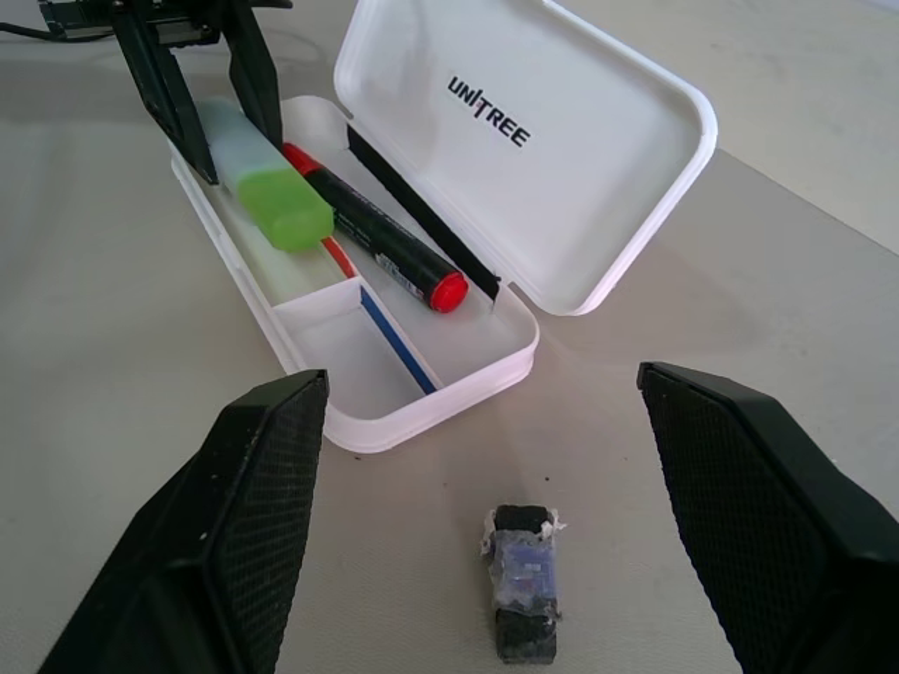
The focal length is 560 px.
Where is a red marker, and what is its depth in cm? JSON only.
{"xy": [416, 267], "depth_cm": 23.0}
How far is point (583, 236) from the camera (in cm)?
20.5
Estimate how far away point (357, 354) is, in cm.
21.3
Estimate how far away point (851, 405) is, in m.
0.211
